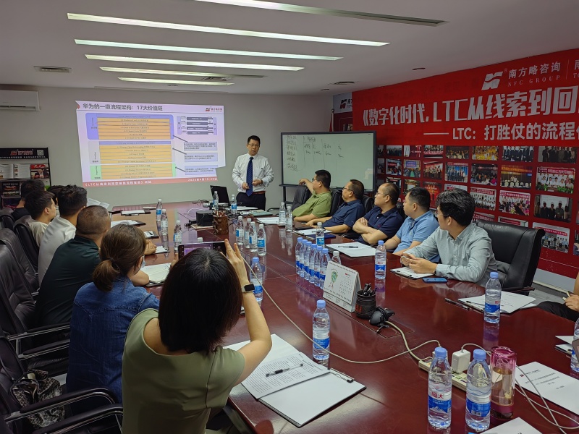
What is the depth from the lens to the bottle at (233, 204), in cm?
534.2
